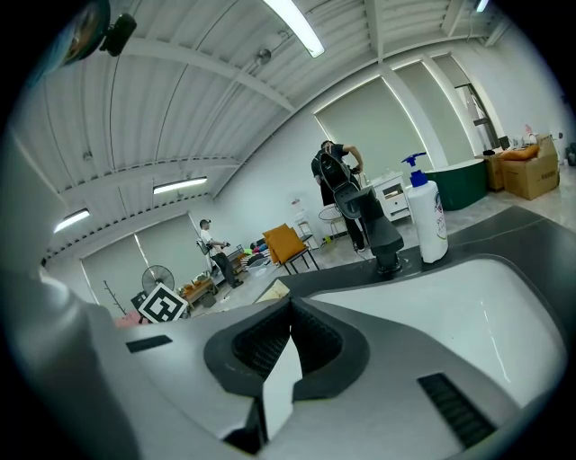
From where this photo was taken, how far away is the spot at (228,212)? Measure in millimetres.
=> 4242 mm
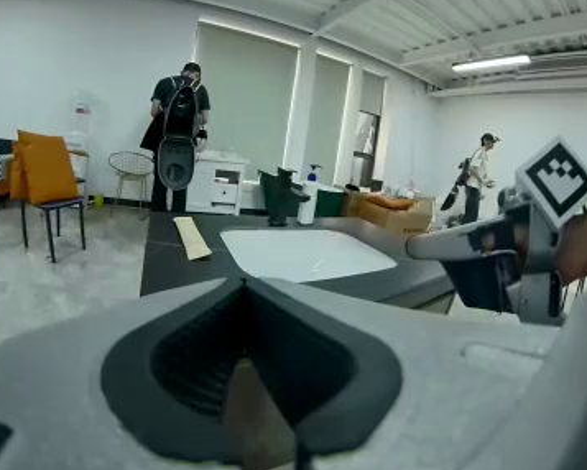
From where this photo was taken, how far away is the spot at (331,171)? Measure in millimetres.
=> 4073 mm
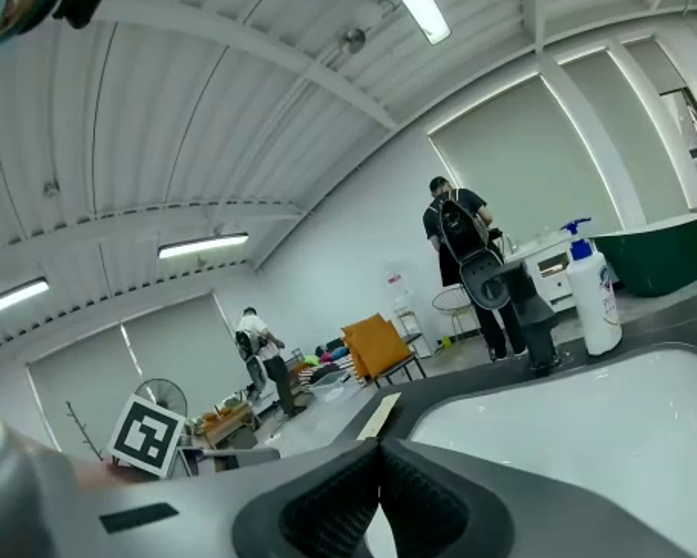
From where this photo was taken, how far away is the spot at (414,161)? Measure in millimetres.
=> 2798 mm
